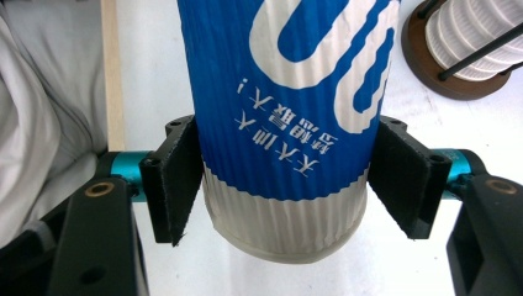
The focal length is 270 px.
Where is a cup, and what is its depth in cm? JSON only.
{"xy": [289, 57], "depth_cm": 6.6}
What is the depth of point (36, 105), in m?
0.274
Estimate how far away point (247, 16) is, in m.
0.063
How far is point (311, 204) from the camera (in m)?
0.088
